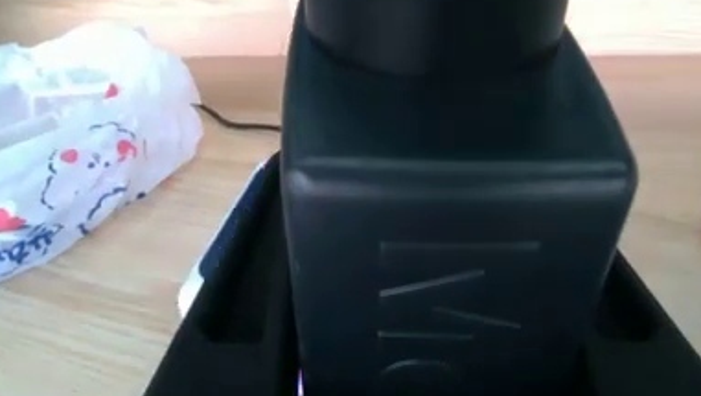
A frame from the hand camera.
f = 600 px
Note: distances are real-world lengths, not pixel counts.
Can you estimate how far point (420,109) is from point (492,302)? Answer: 2 centimeters
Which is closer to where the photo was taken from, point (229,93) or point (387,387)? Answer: point (387,387)
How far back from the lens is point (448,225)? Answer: 6 centimeters
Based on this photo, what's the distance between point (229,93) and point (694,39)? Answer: 44 centimeters
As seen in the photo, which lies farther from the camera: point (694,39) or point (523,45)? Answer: point (694,39)
